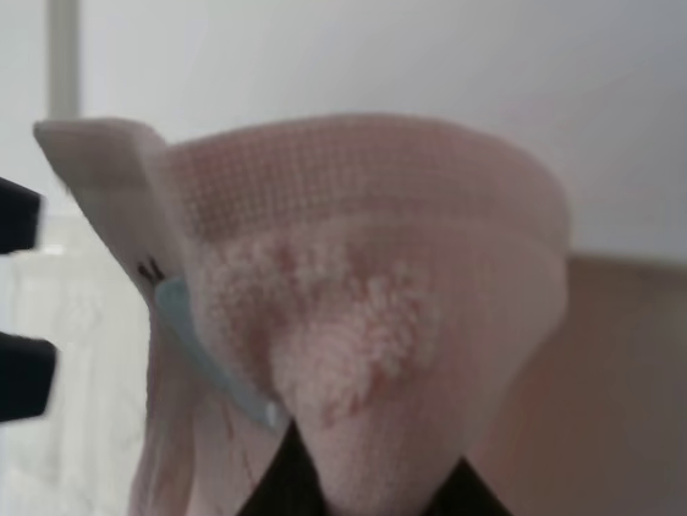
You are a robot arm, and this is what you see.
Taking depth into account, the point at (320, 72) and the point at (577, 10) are 8.0 centimeters apart.
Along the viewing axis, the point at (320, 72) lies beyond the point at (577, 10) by 5.2 centimeters.
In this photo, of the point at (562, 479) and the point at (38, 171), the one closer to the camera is the point at (562, 479).
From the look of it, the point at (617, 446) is 17.4 centimeters from the camera.
